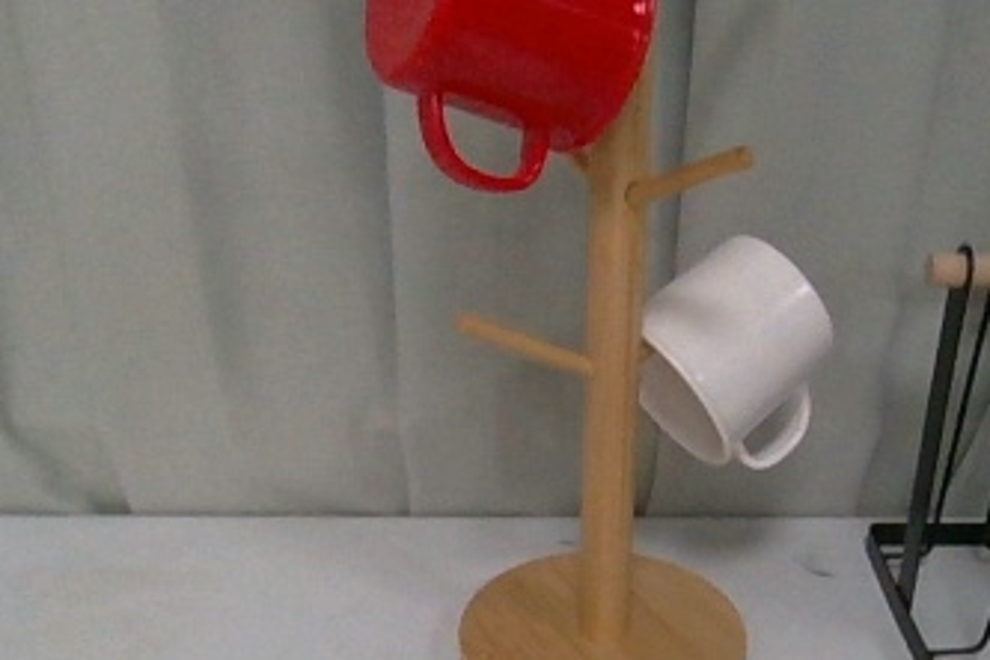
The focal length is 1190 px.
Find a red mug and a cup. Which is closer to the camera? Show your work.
Red mug: at (509, 1), depth: about 34.1 cm
Cup: at (735, 334), depth: about 45.5 cm
Depths: 34.1 < 45.5
Closer: red mug
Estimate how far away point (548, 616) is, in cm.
53.0
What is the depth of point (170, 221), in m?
0.505
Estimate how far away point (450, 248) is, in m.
0.514
